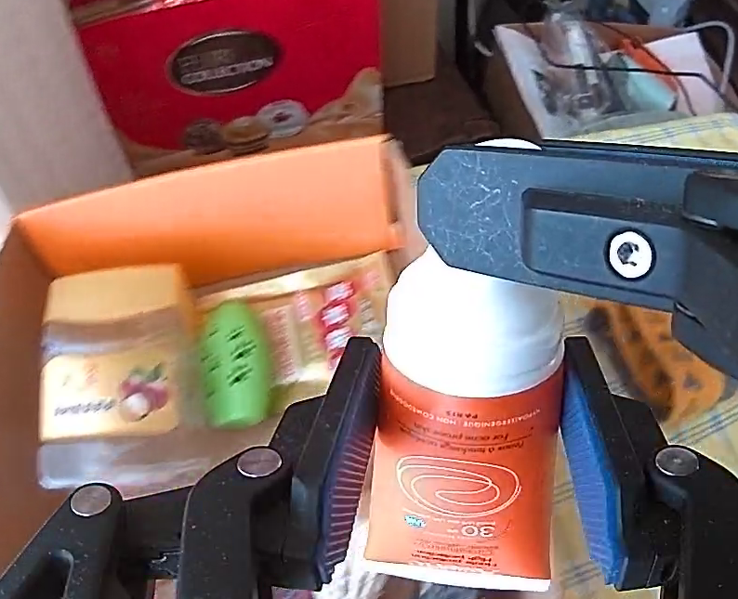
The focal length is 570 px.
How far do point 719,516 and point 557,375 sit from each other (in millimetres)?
44

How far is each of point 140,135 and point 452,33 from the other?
0.570 meters

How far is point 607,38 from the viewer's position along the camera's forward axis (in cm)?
65.2

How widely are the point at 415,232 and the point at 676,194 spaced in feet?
0.805

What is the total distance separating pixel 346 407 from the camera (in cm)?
9.9

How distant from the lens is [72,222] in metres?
0.295

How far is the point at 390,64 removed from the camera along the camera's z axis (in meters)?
0.664

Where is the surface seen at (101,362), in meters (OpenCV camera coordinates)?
(-0.137, 0.035, 0.269)

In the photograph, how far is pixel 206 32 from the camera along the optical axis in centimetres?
47.4

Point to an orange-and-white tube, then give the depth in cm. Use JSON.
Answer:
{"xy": [460, 444], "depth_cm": 10.1}

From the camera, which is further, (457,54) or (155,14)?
(457,54)

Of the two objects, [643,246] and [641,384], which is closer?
[643,246]

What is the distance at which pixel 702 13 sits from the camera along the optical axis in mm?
705

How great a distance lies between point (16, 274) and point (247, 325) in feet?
0.472

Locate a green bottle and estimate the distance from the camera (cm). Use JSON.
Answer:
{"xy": [232, 364], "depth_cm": 29.6}

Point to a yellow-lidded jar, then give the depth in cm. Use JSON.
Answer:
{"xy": [117, 360], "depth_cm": 27.0}

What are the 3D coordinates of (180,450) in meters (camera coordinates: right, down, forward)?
(-0.089, 0.072, 0.253)

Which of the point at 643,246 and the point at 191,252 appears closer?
the point at 643,246

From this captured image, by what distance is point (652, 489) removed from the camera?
74mm

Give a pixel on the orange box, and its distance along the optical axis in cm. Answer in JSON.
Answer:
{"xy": [209, 213], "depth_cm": 30.8}

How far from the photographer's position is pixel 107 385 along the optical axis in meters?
0.263
